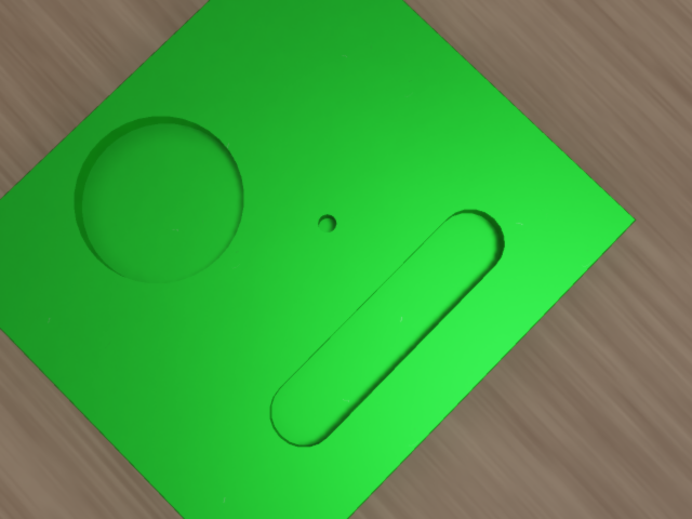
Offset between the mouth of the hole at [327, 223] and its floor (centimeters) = 0.8
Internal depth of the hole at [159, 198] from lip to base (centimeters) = 0.9
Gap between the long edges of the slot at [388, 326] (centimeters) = 2.2
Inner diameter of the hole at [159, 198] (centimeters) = 5.5
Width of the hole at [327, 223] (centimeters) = 0.6
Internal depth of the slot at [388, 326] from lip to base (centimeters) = 0.8
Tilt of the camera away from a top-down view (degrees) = 7
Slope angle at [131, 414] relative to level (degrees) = 0
